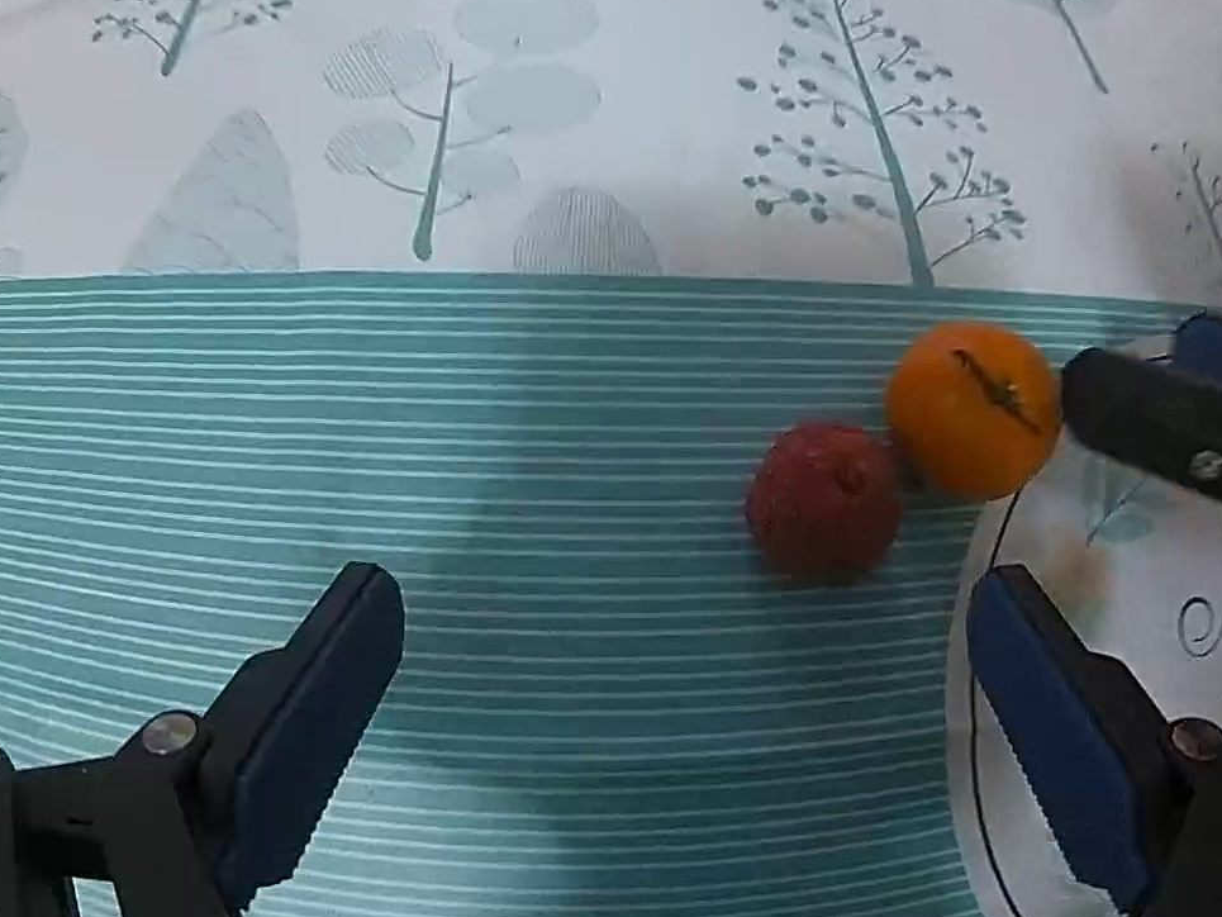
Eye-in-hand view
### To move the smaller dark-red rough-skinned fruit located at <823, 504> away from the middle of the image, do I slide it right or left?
right

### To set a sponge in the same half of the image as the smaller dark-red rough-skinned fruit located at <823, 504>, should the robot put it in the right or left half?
right

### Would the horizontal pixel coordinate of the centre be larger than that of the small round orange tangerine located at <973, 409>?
no

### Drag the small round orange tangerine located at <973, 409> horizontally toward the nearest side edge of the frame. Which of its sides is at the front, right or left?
right

